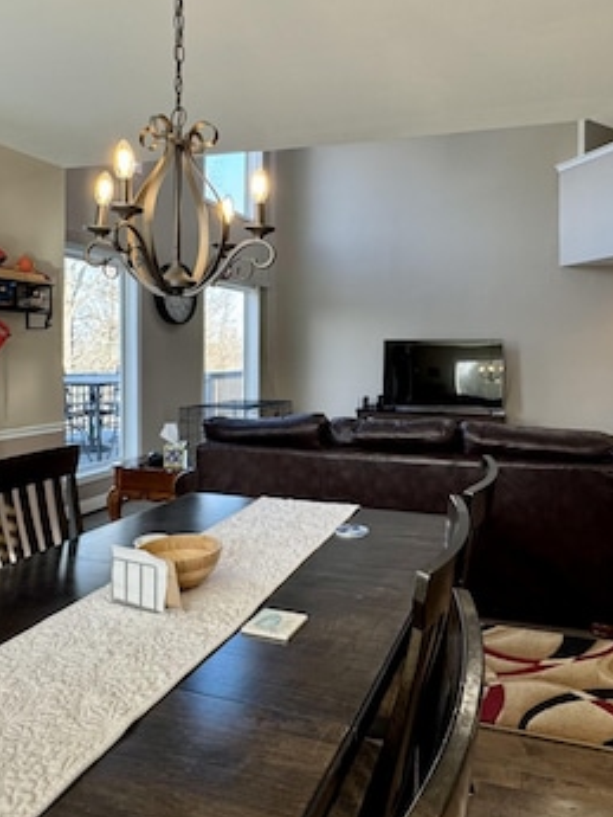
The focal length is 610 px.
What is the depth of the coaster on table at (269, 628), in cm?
129.2
